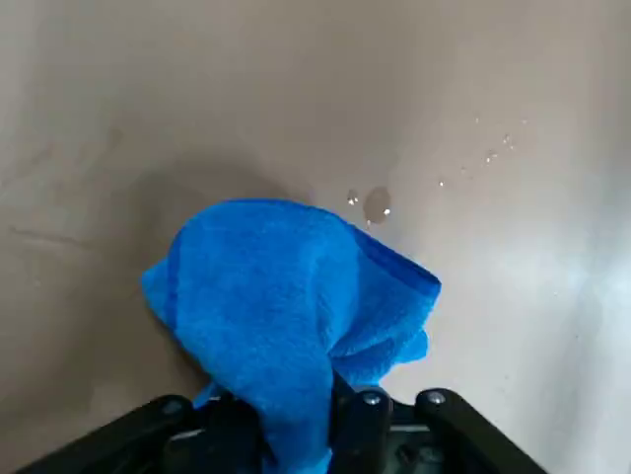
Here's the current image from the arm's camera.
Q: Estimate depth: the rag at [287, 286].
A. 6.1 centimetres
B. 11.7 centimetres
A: B. 11.7 centimetres
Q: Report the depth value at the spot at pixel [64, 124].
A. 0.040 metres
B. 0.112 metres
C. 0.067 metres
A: B. 0.112 metres
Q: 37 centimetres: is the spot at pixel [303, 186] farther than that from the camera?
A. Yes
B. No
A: B. No
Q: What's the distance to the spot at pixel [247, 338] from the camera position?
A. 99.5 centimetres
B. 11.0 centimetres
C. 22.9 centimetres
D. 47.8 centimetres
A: B. 11.0 centimetres
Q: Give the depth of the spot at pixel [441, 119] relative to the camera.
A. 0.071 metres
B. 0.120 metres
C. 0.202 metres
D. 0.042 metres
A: C. 0.202 metres
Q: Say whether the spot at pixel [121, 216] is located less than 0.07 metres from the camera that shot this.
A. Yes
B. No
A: B. No
